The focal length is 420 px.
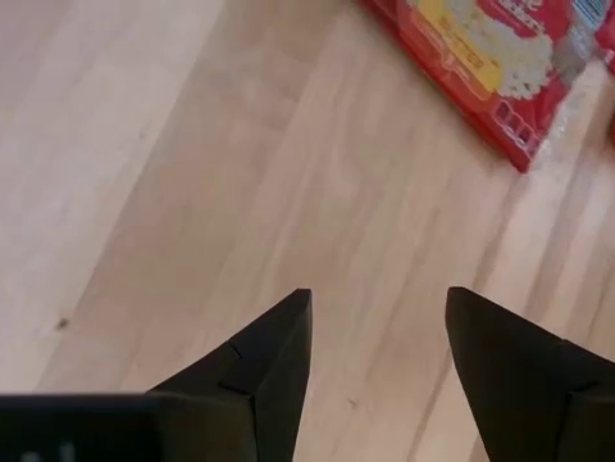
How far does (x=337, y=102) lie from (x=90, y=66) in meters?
0.106

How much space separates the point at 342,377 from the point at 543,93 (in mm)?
200

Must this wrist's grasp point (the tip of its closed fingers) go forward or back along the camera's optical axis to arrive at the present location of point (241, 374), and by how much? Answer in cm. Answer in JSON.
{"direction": "back", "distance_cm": 4.5}

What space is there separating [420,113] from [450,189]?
0.045m

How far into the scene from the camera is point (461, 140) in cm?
23.2

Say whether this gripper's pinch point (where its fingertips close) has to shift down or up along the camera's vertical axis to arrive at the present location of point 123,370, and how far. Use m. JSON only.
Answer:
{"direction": "down", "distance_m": 0.038}

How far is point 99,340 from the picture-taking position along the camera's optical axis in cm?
17.5

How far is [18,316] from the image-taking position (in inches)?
6.50

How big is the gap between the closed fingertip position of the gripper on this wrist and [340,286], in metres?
0.103

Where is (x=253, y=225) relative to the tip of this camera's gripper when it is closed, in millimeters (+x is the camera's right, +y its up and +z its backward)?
(-44, 23, -86)

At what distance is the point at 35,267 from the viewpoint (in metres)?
0.166

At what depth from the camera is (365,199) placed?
213 mm

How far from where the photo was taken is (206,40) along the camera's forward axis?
183 millimetres

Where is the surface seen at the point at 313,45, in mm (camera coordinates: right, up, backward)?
(3, 88, -199)

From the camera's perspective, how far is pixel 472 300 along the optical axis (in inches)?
3.52

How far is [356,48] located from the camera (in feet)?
0.679

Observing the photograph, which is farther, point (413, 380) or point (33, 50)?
point (413, 380)

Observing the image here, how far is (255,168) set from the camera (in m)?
0.193

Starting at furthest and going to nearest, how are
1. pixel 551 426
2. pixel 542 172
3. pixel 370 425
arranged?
pixel 542 172 > pixel 370 425 > pixel 551 426

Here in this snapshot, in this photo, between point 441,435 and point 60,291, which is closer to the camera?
point 60,291

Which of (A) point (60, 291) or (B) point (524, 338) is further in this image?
(A) point (60, 291)

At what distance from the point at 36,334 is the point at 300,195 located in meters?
0.120

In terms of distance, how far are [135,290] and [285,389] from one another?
4.87 inches

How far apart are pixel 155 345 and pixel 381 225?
12.1cm

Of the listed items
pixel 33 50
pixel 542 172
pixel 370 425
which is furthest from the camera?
pixel 542 172

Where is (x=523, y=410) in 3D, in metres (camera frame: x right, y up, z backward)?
(0.036, -0.030, -0.066)

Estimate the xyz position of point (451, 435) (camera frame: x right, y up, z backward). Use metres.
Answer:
(0.087, -0.123, -0.240)
